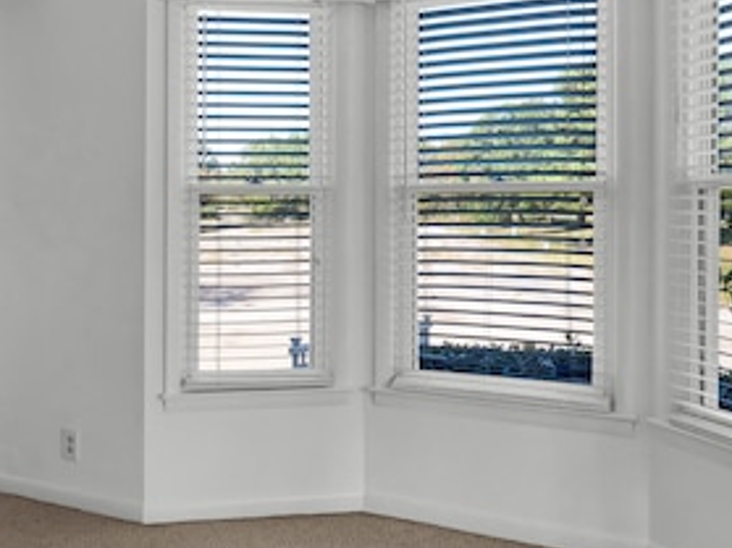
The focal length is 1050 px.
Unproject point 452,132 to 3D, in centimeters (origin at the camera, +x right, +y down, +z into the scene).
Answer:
(32, -55, 413)

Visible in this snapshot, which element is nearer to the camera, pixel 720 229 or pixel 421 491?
pixel 720 229

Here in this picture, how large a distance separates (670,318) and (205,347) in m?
1.71

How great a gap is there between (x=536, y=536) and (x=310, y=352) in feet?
3.55

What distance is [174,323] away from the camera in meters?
4.11

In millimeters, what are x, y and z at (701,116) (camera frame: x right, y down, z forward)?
(1059, -511, 3544)

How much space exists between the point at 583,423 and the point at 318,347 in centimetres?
104

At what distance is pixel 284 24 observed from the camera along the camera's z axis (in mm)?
4165

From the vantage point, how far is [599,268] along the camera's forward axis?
396cm

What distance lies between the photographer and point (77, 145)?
4.16 metres

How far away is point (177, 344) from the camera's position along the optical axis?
4120 mm

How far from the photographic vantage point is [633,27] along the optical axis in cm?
380

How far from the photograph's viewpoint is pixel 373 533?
4078mm

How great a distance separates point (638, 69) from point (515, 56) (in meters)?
0.46

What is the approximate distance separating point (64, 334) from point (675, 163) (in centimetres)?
241

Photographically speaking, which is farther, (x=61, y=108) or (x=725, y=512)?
(x=61, y=108)

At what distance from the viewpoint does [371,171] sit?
4261mm

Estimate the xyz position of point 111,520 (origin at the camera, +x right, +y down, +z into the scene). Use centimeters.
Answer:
(-100, 97, 409)

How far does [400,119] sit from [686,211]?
1.14 metres

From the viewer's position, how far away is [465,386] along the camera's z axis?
4.17m
